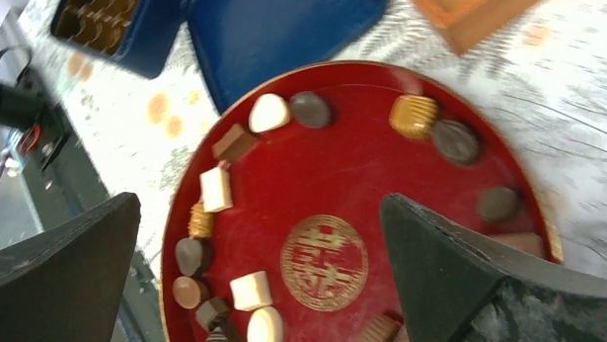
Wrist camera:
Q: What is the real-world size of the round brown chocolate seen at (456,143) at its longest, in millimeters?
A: The longest visible dimension of the round brown chocolate seen at (456,143) is 34 mm.
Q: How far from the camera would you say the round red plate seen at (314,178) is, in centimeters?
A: The distance between the lens and the round red plate seen at (314,178) is 34.1 cm.
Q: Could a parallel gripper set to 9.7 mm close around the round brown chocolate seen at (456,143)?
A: No.
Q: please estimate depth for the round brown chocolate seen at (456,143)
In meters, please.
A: From the lens, the round brown chocolate seen at (456,143) is about 0.271 m away.
